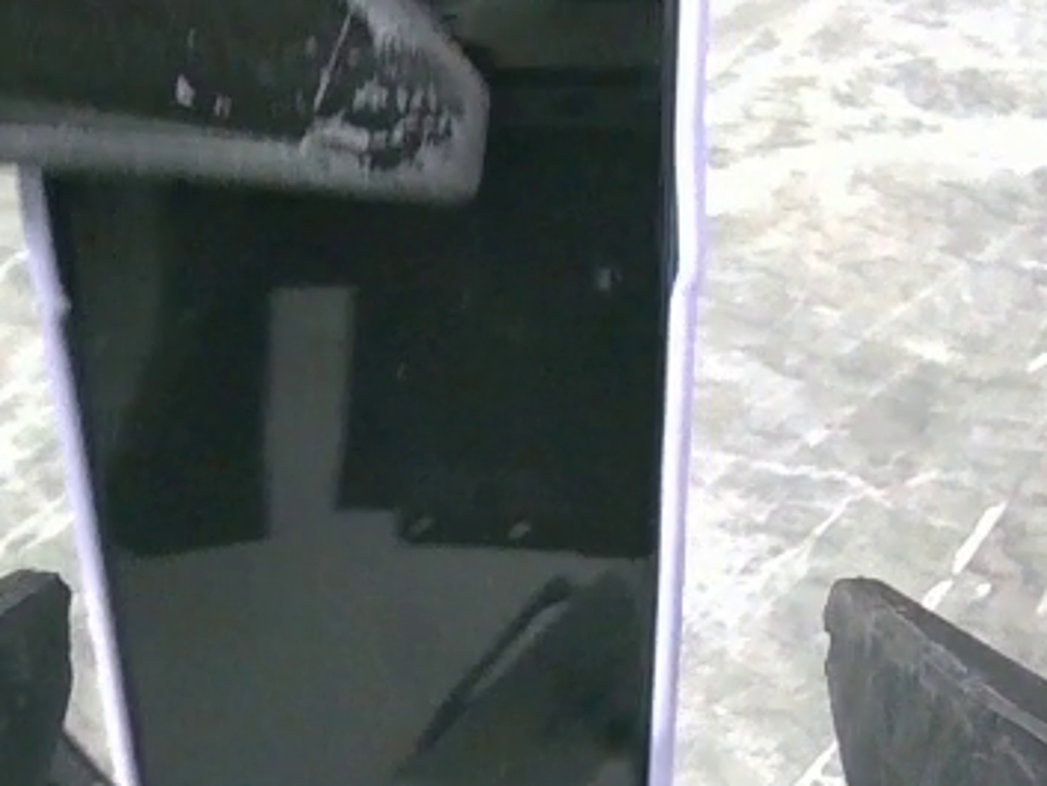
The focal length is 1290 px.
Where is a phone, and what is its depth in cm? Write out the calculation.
Position in the image: (369, 384)
Edges: (43, 300), (692, 316)
Size in pixels = sqrt((692 - 43)**2 + (316 - 300)**2) = 649 px
Actual size ~ 7.3 cm
Distance = focal length * actual size / size in pixels = 1290 * 7.3 / 649 = 14.5 cm
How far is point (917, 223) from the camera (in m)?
0.35
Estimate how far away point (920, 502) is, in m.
0.33
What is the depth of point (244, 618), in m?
0.16
